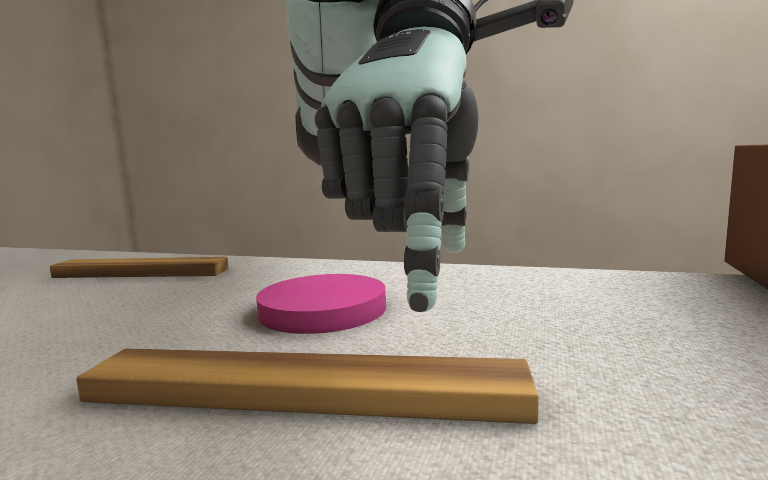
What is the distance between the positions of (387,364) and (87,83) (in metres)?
3.196

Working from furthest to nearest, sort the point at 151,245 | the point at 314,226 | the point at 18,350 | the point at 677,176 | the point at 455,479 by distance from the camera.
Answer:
the point at 151,245 > the point at 314,226 > the point at 677,176 > the point at 18,350 > the point at 455,479

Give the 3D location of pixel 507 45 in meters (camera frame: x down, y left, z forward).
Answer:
(-0.885, -0.562, 2.092)

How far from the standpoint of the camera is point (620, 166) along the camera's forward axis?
203.0cm

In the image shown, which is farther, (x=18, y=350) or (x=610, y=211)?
(x=610, y=211)

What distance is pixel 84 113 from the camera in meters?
2.731

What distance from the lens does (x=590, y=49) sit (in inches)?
78.18

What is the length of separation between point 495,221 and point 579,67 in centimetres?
77.2

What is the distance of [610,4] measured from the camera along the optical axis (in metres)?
1.931

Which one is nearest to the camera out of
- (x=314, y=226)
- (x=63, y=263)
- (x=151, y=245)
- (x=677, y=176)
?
(x=63, y=263)

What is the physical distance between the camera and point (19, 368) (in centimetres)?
34.7

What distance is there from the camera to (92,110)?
9.116 ft

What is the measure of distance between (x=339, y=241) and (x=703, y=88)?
1.809 meters

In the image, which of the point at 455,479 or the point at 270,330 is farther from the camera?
the point at 270,330

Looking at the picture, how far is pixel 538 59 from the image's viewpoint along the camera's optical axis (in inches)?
81.12

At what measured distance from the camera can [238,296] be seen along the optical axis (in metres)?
0.508

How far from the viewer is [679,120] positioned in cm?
192.6

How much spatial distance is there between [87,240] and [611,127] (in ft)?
9.587

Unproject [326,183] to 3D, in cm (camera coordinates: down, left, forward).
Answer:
(-3.1, 3.2, 25.4)

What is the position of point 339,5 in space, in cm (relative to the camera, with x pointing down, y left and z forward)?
(-16.8, 3.2, 33.0)

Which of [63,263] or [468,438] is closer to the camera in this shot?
[468,438]

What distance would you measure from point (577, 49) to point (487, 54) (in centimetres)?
38.6

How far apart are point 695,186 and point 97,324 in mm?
2219
